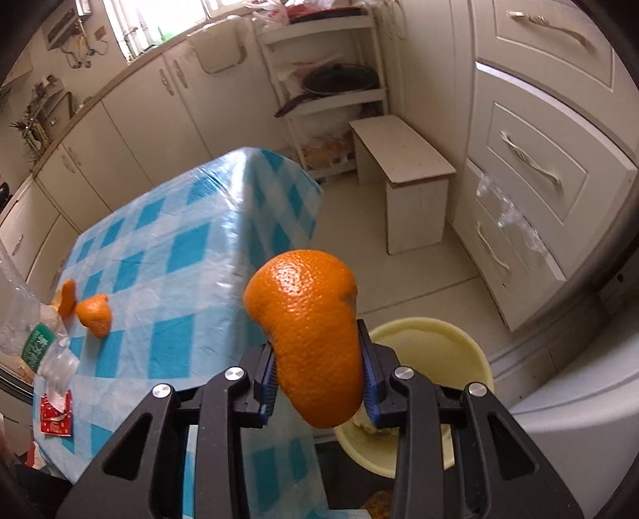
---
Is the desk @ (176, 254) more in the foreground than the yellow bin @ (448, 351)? yes
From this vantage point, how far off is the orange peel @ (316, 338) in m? 0.086
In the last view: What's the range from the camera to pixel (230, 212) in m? 0.252
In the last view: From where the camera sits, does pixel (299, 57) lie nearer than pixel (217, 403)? no
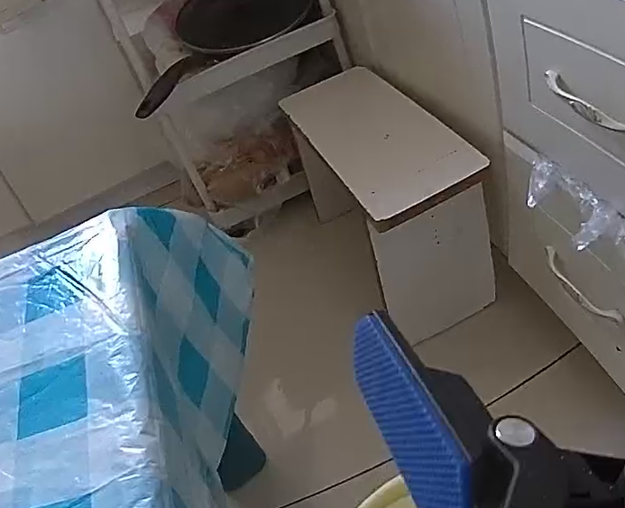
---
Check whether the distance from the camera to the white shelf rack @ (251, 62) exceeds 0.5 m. yes
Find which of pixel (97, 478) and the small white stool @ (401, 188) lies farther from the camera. small white stool @ (401, 188)
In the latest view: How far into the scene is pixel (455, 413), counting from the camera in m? 0.091
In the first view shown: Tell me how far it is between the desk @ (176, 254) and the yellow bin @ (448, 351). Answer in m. 0.382
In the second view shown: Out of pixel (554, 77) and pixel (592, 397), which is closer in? pixel (554, 77)
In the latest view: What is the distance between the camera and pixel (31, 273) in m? 0.440
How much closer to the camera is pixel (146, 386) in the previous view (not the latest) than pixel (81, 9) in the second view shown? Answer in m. 0.791
